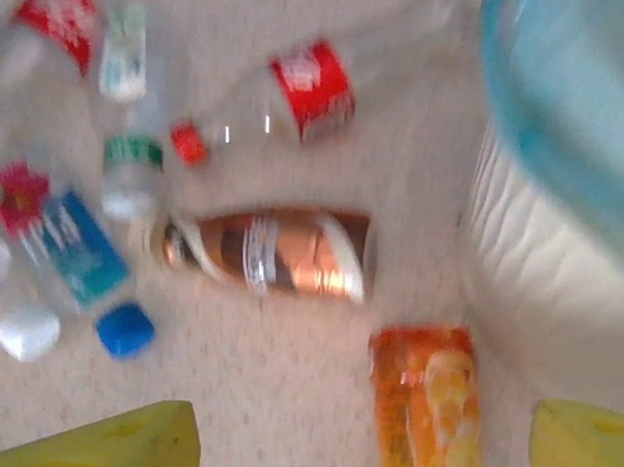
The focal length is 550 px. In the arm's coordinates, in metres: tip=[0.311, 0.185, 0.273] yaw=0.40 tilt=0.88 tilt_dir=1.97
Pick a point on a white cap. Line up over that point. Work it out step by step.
White cap: at (28, 330)
Spot straight below the gripper: (361, 455)
Error right in the picture ≈ -0.196 m
Error up in the picture ≈ 0.068 m
Picture right, in the arm's axes = (cos(yaw), sin(yaw)) = (cos(0.40), sin(0.40)) = (0.921, 0.389)
Picture up, in the arm's axes = (-sin(yaw), cos(yaw)) = (-0.389, 0.921)
Move = error right * picture right + error up * picture up = -0.196 * (0.921, 0.389) + 0.068 * (-0.389, 0.921) = (-0.207, -0.014) m
New position = tip + move = (0.311, 0.185) + (-0.207, -0.014) = (0.104, 0.171) m
Distance to move = sqrt((-0.207)^2 + (-0.014)^2) = 0.207 m
Lined up before moving (within 0.02 m)? 0.207 >= 0.02, so no
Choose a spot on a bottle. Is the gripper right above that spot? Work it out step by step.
Bottle: at (300, 96)
Spot straight below the gripper: (361, 455)
Error right in the picture ≈ -0.039 m
Error up in the picture ≈ 0.223 m
Picture right, in the arm's axes = (cos(yaw), sin(yaw)) = (cos(0.40), sin(0.40)) = (0.921, 0.389)
Picture up, in the arm's axes = (-sin(yaw), cos(yaw)) = (-0.389, 0.921)
Move = error right * picture right + error up * picture up = -0.039 * (0.921, 0.389) + 0.223 * (-0.389, 0.921) = (-0.123, 0.190) m
New position = tip + move = (0.311, 0.185) + (-0.123, 0.190) = (0.188, 0.375) m
Distance to move = sqrt((-0.123)^2 + 0.190^2) = 0.226 m
Lined up (within 0.02 m)? 0.226 >= 0.02, so no
